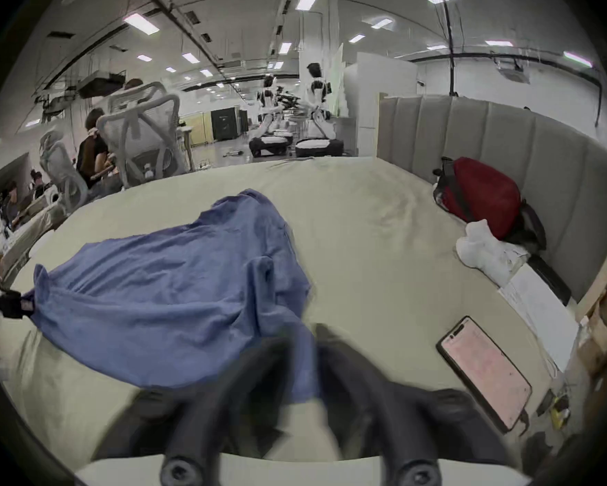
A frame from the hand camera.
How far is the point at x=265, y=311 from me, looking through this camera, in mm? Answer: approx. 167 millimeters
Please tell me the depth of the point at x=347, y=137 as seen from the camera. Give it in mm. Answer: approx. 2974 millimeters
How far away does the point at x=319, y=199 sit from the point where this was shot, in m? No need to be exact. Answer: approx. 0.50 meters
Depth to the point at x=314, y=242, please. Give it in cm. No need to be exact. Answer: approx. 35 centimeters
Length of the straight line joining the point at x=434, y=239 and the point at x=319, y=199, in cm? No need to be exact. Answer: approx. 30 centimeters
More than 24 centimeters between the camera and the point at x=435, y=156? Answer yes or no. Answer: yes
